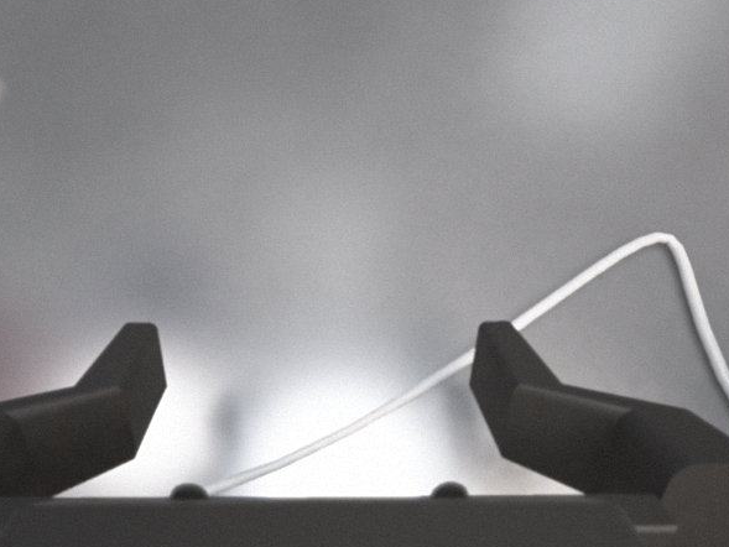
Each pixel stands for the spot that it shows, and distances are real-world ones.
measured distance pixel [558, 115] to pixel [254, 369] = 5 inches
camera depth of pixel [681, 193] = 6 inches
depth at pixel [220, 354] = 5 inches
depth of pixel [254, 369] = 5 inches
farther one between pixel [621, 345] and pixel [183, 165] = Pixel [183, 165]
